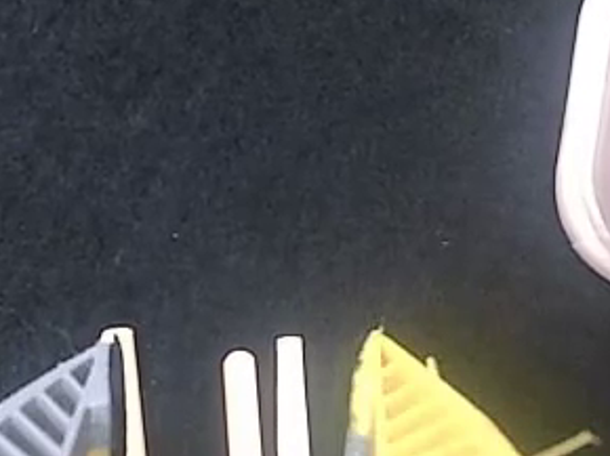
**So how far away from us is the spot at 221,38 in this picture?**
183 mm, roughly.

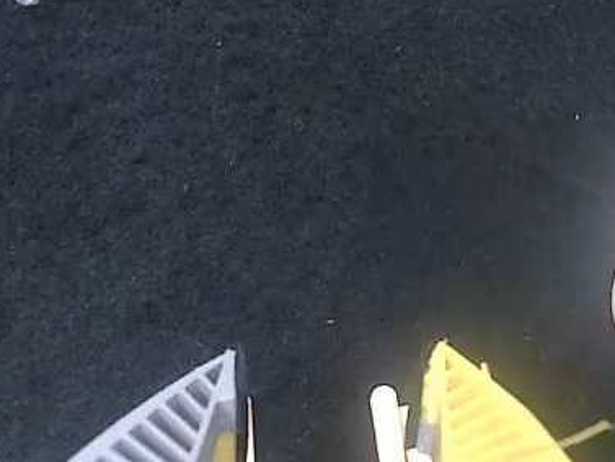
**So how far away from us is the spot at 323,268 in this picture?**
180 mm, roughly.

